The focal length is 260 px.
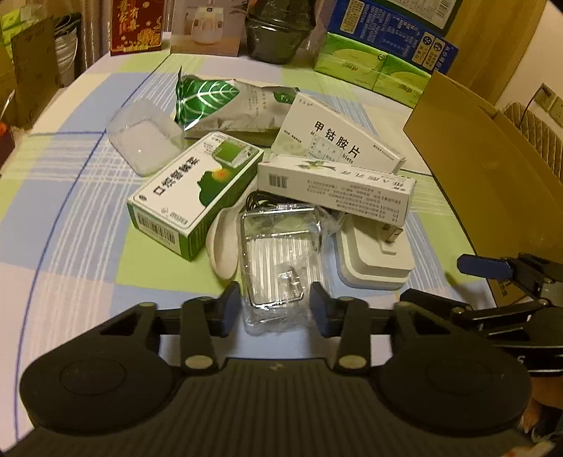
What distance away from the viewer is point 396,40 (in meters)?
0.382

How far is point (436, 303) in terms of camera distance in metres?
0.141

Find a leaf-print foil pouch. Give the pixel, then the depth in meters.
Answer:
(218, 102), 0.225 meters

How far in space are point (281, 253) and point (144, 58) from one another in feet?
1.441

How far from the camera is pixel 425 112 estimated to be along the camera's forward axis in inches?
13.34

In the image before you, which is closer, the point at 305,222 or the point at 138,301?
the point at 138,301

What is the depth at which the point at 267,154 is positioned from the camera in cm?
27.2

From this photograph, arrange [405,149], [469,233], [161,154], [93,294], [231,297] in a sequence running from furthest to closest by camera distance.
1. [405,149]
2. [469,233]
3. [161,154]
4. [93,294]
5. [231,297]

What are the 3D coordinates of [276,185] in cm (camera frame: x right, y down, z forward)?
(-0.1, -3.2, 21.6)

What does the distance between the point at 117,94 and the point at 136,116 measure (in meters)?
0.079

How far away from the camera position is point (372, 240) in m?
0.191

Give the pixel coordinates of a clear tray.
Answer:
(144, 140)

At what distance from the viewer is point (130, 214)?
6.68 inches

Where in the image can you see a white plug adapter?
[373, 256]

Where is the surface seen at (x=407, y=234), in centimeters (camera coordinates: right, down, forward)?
(13.6, 1.0, 24.9)

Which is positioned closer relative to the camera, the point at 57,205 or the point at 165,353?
the point at 165,353

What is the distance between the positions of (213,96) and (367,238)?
18.7 cm

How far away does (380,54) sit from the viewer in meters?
0.410

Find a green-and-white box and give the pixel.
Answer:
(197, 190)

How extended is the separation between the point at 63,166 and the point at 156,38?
33.6cm

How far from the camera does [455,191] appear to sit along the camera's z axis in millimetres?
294
